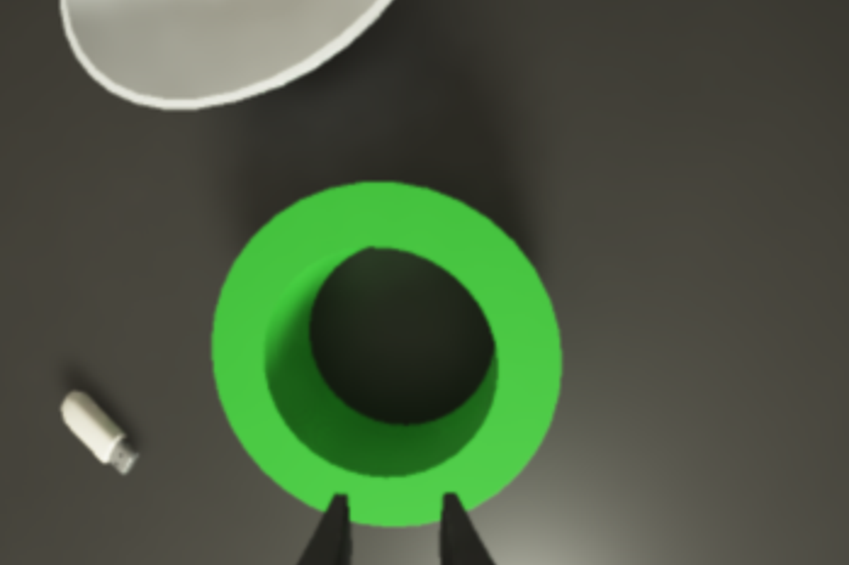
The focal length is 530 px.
- Which way must you shift to be aligned with the spot at (276, 519): left or right?
- Left
- Which way must you shift to be aligned with the roll of tape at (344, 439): left or right?
- Left
- Which way must you shift to be aligned with the plug: left or right?
- Left
- Which way must you shift to be aligned with the spot at (8, 291): left or right?
- Left
- how much further forward from fingertips to the roll of tape
- 9cm
- In the wrist cam view, is the spot at (276, 519) up or down from where the gripper points, and by how much?
- Down: 10cm
- tcp to the spot at (276, 519) along the approach axis, how far
- 11cm
- How far forward along the tool axis does the plug sit relative to the gripper's fingertips?
- 12cm
